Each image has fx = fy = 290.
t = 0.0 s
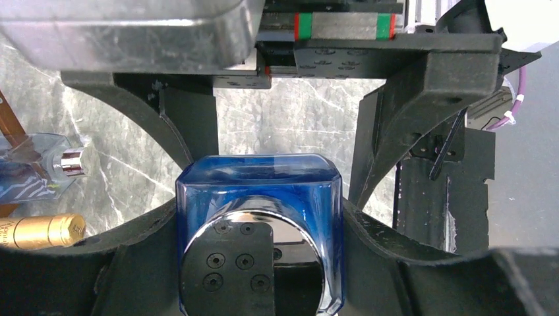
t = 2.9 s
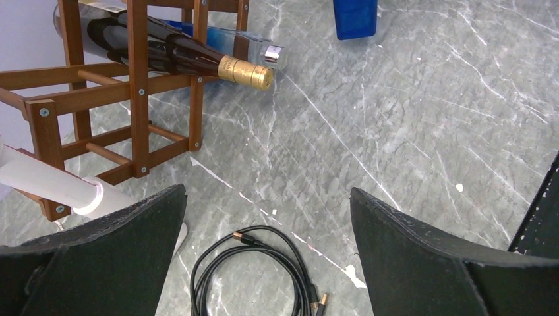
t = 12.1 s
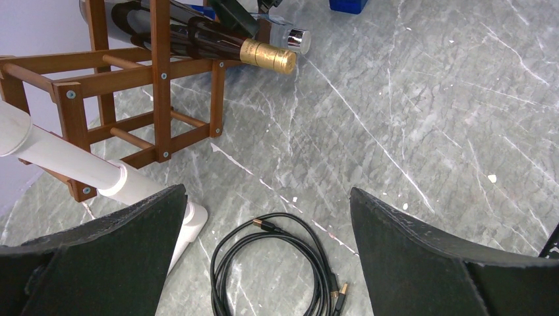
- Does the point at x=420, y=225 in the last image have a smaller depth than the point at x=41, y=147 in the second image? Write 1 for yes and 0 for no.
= 1
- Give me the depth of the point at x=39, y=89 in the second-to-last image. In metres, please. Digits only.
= 0.482
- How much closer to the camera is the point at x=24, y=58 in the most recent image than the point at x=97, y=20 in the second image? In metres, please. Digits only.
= 0.067
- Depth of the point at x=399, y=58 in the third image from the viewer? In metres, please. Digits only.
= 0.438
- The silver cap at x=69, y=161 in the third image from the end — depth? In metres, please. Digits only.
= 0.306
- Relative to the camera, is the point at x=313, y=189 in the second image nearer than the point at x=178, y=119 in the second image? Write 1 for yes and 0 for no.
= 1
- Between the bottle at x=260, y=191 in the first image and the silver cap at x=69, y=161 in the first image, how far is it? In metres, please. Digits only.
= 0.301
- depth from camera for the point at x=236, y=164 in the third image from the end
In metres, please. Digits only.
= 0.115
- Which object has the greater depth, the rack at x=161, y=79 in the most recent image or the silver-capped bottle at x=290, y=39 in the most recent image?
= silver-capped bottle
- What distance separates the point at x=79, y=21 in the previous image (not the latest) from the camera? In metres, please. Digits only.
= 0.362
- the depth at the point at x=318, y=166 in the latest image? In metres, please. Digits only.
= 0.406
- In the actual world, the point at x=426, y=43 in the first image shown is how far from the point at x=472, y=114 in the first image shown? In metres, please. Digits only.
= 0.386
